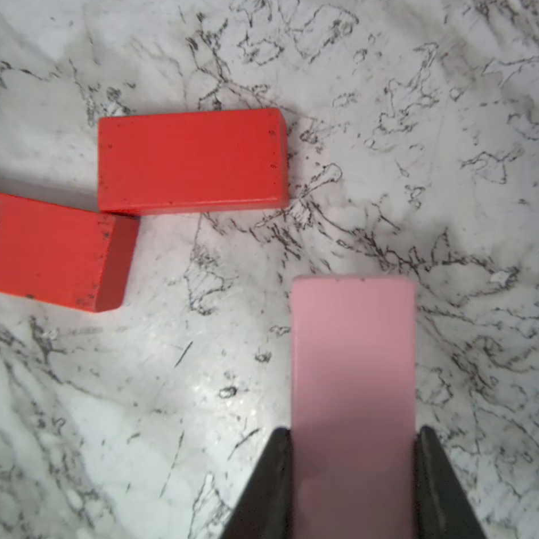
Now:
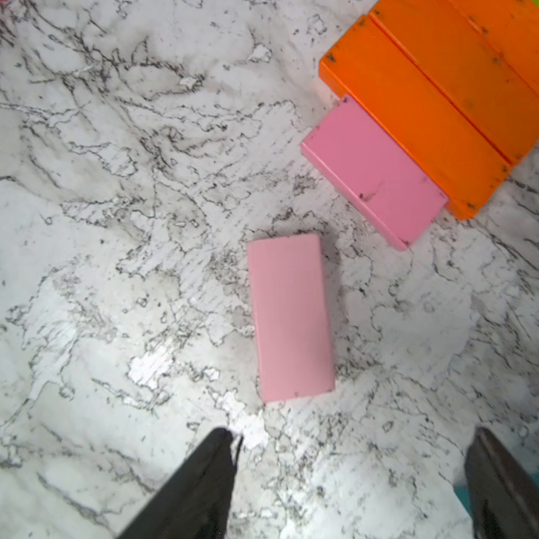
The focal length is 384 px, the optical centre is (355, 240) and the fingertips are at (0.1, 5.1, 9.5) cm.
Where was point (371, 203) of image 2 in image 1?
out of view
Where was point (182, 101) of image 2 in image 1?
[496, 302]
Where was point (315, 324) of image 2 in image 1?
out of view
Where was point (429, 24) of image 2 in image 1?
out of view
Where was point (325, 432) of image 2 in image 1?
out of view
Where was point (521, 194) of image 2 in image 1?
out of view
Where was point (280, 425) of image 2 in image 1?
out of view
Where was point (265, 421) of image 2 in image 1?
out of view
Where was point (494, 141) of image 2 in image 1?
out of view
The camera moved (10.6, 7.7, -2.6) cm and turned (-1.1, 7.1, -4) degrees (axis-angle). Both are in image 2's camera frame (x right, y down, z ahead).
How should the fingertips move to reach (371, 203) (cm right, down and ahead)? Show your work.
Same point in image 1: out of view, so can't triangulate
Estimated depth ≈ 15.8 cm
Right of the camera = (x - centre x) · depth / focal length = (371 - 355) · 15.8 / 384 = 0.7 cm
Down from the camera = (y - centre y) · depth / focal length = (203 - 240) · 15.8 / 384 = -1.5 cm
From the fingertips = (right, down, depth) - fingertips = (0.7, -1.5, 15.8) - (0.1, 5.1, 9.5) = (0.6, -6.6, 6.3) cm
Between the fingers? no
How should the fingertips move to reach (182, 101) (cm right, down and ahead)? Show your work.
Same point in image 1: (496, 302)
Lens distortion: small
Without the rotation = (496, 302) rotated by (1.1, -7.1, 4) degrees = (440, 300)
Parallax in x = 440 - 182 = 258 px
Pixels from centre = 440 - 355 = 85 px
Depth = (focal length · move right - pixels from centre · move ahead) / parallax = (384 · 10.6 - 85 · (-2.6)) / 258 = (4070.4 - (-221)) / 258 = 4291.4 / 258 = 16.6 cm
Right of the camera ≈ -7.5 cm
Down from the camera ≈ -5.6 cm
From the fingertips = (right, down, depth) - fingertips = (-7.5, -5.6, 16.6) - (0.1, 5.1, 9.5) = (-7.6, -10.7, 7.1) cm
Between the fingers? no
